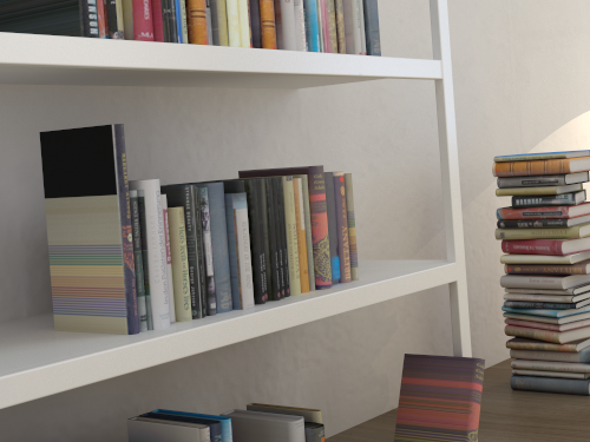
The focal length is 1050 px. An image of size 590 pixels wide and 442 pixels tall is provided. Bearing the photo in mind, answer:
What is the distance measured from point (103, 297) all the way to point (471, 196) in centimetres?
185

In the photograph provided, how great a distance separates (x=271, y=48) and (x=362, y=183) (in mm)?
955

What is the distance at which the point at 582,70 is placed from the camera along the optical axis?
13.4 feet

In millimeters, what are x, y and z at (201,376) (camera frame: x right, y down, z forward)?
(-208, 348, 2394)

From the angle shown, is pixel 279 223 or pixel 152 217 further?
pixel 279 223

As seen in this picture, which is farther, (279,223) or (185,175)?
(185,175)

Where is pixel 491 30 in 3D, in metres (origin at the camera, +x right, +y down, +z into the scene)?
(0.67, -0.65, 3.49)

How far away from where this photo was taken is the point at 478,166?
11.1 feet

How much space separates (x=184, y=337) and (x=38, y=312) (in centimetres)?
46

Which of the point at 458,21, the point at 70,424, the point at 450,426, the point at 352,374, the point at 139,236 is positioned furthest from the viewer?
the point at 458,21

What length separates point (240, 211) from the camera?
1888 millimetres

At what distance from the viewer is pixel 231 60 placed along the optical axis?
5.94 feet

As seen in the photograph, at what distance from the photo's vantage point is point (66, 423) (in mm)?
2107

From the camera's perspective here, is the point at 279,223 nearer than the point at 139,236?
No

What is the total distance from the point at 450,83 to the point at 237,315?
0.86m

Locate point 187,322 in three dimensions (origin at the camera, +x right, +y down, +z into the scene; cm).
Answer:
(-18, 17, 180)

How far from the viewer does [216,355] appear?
2431 millimetres

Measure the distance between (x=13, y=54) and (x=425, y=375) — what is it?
1.29 meters

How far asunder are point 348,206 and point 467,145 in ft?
4.16

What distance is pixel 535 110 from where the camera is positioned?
3.73m

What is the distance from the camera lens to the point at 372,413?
2903mm

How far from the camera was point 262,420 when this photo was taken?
6.78ft

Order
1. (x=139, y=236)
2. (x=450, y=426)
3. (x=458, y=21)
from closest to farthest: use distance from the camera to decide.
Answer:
(x=139, y=236) → (x=450, y=426) → (x=458, y=21)
